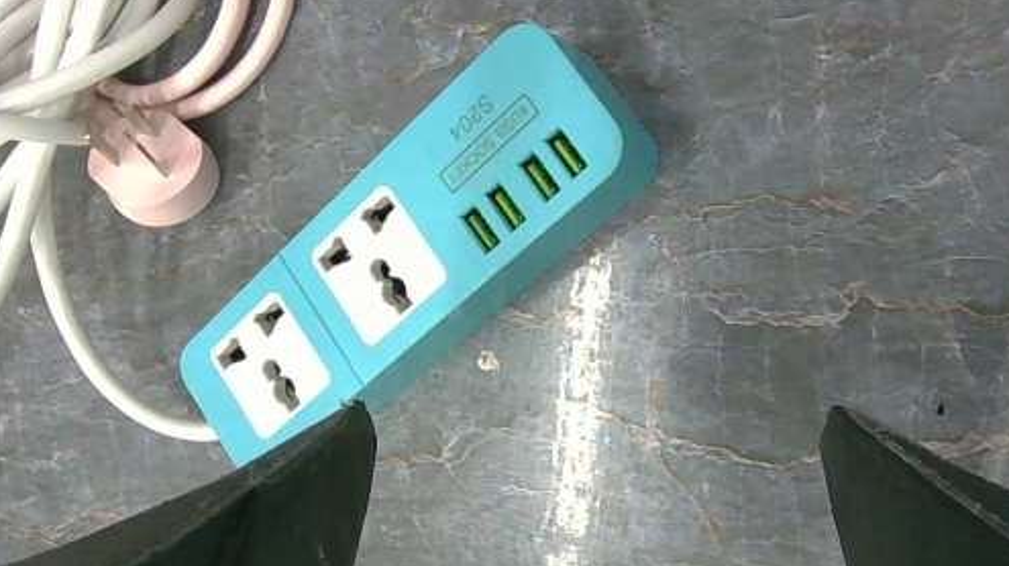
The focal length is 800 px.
**Question:** Tell me how far into the scene the teal plastic power strip sits, measured from the camera. I need it in centimeters. Format: JSON
**Answer:** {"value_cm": 20.7}

**Question:** Please work out how wide the teal plastic power strip is. I need it in centimeters. Format: JSON
**Answer:** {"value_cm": 5.4}

**Question:** how far is the pink plug at (151, 165) from the teal plastic power strip at (526, 151) in real life
I need it in centimeters. Format: JSON
**Answer:** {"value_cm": 13.8}

